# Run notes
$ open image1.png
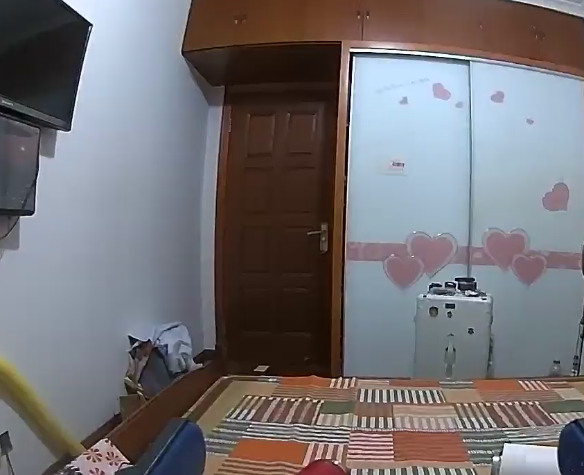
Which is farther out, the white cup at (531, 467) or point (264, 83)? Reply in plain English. Point (264, 83) is the more distant one.
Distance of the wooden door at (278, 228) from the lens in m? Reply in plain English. Depth: 3.00m.
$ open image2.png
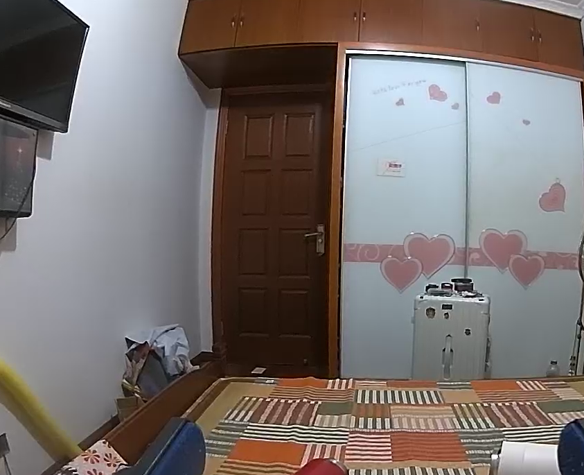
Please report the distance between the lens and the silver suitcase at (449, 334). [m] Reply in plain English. Depth: 1.86m.
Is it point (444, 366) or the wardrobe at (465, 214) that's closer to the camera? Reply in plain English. Should be point (444, 366).
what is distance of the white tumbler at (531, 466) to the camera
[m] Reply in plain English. 0.33m from the camera.
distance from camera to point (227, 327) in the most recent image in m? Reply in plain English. Around 3.04m.
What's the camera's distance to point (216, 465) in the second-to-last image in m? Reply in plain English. Maybe 0.85m.
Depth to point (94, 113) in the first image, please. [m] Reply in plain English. 1.62m from the camera.
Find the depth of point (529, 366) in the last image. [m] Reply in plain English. Point (529, 366) in the last image sits about 2.14m away.
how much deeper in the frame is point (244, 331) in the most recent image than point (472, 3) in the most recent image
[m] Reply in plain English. 0.78m, approximately.
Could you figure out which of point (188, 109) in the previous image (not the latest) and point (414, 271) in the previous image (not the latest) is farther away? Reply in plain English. Point (188, 109) in the previous image (not the latest) sits farther back.
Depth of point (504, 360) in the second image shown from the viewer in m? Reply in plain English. 2.17m, roughly.
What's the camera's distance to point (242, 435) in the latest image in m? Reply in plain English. Depth: 1.02m.
